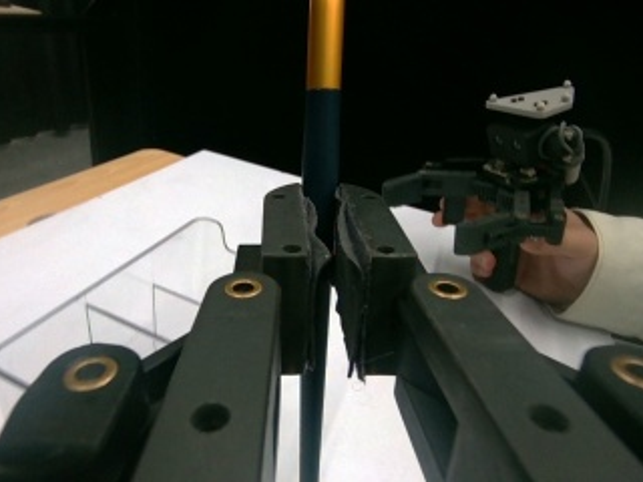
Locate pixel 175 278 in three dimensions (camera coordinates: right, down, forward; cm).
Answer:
(-7.7, 2.0, 22.7)

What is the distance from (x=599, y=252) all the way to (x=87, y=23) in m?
1.371

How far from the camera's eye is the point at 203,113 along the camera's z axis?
1.116 meters

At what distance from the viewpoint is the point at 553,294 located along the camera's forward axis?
391 mm

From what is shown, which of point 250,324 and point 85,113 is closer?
point 250,324

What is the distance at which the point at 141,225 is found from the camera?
0.420 metres

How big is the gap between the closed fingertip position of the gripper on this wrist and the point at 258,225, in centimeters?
35.4

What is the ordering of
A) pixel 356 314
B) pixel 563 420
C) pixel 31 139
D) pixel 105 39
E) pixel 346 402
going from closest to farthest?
pixel 563 420
pixel 356 314
pixel 346 402
pixel 105 39
pixel 31 139

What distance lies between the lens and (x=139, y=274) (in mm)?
199

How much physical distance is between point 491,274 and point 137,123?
117.3 cm

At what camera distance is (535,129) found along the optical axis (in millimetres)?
336

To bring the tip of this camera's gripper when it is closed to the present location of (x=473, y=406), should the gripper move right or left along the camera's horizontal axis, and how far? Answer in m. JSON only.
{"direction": "right", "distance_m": 0.017}

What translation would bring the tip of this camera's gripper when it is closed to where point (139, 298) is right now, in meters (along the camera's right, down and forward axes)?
(-0.088, 0.025, 0.090)

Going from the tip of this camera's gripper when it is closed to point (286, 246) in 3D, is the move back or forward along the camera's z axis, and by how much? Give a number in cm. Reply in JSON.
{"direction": "back", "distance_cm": 3.4}

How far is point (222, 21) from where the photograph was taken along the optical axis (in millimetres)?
998

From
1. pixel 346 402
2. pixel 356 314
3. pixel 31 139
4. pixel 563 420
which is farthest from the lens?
pixel 31 139

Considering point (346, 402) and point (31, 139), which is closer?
point (346, 402)

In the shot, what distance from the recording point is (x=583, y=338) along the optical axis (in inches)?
14.80

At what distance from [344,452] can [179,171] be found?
417 millimetres

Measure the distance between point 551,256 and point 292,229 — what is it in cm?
34.9

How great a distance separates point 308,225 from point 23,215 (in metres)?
0.448

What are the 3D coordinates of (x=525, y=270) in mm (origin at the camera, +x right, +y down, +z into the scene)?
(178, 26, 396)

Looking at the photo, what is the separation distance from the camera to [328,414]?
266mm

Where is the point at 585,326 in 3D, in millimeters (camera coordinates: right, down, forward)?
(228, 74, 392)

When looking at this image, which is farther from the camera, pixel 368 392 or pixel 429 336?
pixel 368 392

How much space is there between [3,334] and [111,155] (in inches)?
49.01

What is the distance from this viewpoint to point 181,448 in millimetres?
45
